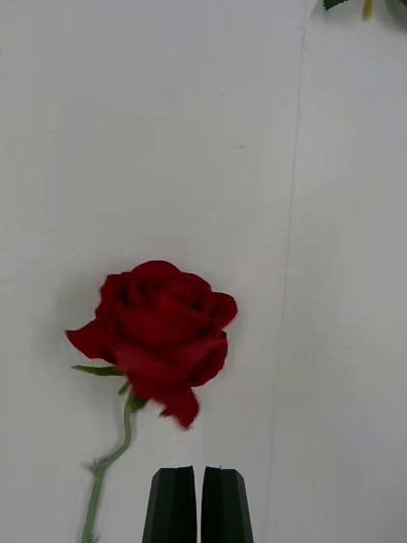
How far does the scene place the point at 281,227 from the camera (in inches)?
10.75

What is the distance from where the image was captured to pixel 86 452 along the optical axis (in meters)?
0.253

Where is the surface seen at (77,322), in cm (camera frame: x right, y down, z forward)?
(-8.1, 3.3, 24.5)

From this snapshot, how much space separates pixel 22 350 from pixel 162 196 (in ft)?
0.433

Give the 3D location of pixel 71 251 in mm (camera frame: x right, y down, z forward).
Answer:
(-82, -12, 240)

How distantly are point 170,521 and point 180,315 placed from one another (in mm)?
131

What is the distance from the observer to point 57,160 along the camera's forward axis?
234 mm

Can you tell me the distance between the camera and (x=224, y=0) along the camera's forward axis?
0.250m

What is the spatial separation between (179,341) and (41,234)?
10.8cm

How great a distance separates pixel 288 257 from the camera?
27.6cm

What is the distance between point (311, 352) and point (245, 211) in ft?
0.383

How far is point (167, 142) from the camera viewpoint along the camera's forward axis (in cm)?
24.9

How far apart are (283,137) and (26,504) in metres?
0.302

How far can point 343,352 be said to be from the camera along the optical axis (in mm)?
295

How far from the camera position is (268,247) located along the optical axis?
0.892 ft

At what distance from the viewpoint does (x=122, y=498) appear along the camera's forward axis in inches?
10.30

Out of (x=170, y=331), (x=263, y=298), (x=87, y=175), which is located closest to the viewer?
(x=170, y=331)

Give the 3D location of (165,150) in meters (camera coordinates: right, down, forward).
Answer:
(-0.024, -0.077, 0.249)

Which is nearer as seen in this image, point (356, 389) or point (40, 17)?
point (40, 17)

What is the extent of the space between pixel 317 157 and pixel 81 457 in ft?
0.863

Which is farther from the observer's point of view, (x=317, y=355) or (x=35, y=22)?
(x=317, y=355)

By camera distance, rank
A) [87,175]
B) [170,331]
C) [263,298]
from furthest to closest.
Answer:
[263,298] > [87,175] > [170,331]

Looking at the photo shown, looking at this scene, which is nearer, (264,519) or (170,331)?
(170,331)
